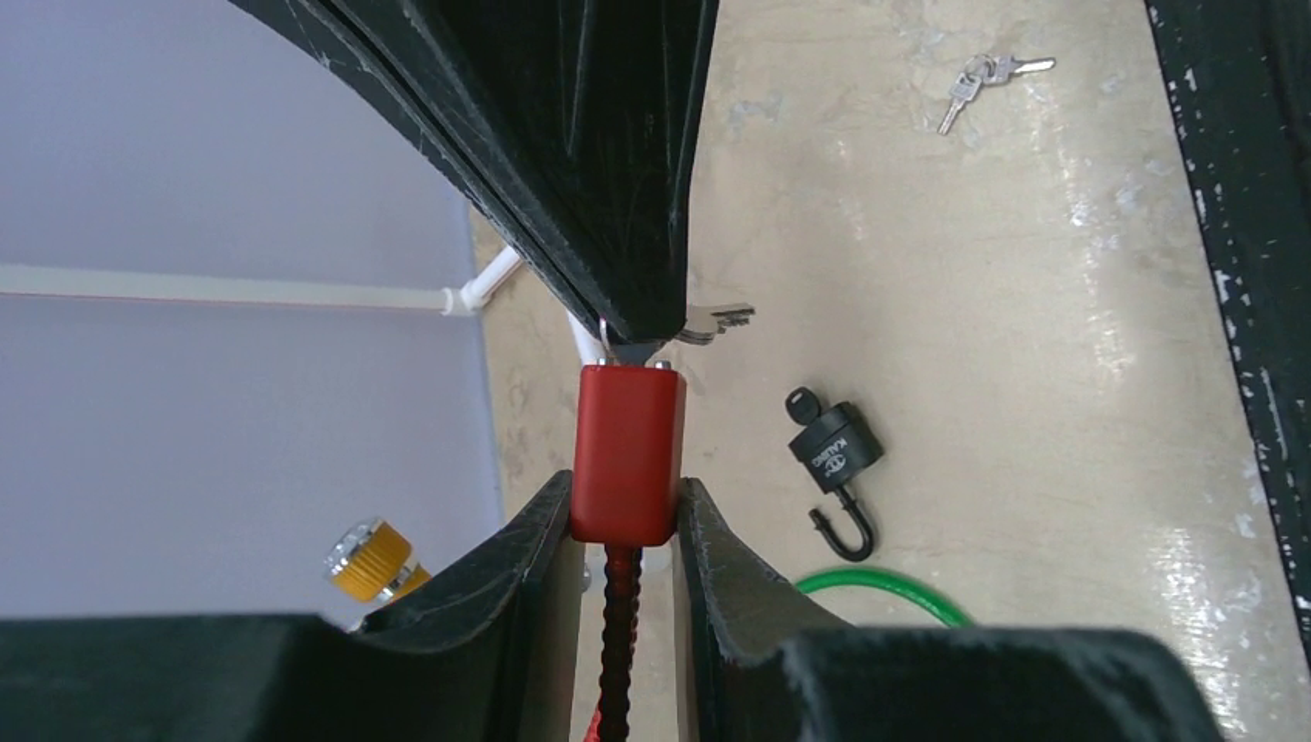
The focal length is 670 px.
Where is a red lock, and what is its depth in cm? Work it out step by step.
Location: (629, 394)
Edges: (621, 545), (634, 366)
Size in pixels = √((634 - 621)² + (545 - 366)²) = 179 px
Actual size ≈ 3.0 cm
Depth = focal length · actual size / size in pixels = 670 · 3.0 / 179 = 11.2 cm
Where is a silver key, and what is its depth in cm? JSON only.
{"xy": [967, 84], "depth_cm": 44.2}
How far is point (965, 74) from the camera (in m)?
0.443
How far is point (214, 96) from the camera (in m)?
0.685
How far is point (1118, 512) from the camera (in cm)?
38.9
